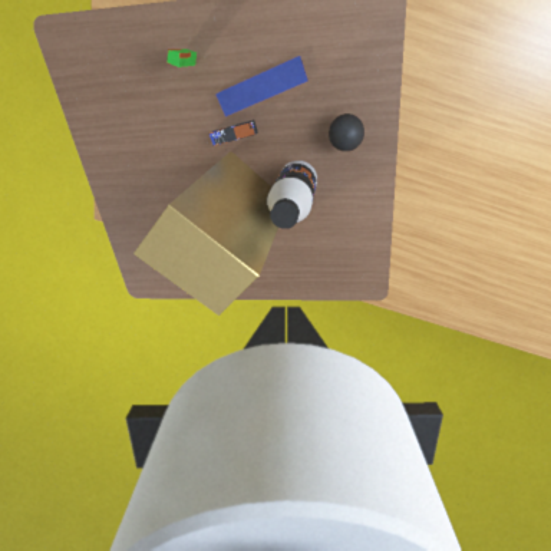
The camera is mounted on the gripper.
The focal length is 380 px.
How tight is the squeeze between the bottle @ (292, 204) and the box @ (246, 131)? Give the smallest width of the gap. Approximately 5.3 centimeters.
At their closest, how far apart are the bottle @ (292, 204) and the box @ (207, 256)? Approximately 0.7 centimeters.
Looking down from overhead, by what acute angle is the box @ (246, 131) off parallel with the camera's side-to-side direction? Approximately 17 degrees.
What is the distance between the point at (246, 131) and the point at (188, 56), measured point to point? Approximately 10.0 centimeters.
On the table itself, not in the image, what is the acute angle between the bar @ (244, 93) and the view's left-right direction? Approximately 23 degrees.
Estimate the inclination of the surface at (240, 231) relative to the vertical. Approximately 0 degrees.
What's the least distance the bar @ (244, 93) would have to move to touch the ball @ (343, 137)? Approximately 5.3 centimeters.
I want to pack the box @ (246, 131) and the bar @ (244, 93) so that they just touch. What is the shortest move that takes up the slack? Approximately 1.3 centimeters.
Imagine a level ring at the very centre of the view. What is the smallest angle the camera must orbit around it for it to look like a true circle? Approximately 33 degrees.
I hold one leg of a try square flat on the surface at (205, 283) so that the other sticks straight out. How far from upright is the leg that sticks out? Approximately 0 degrees.
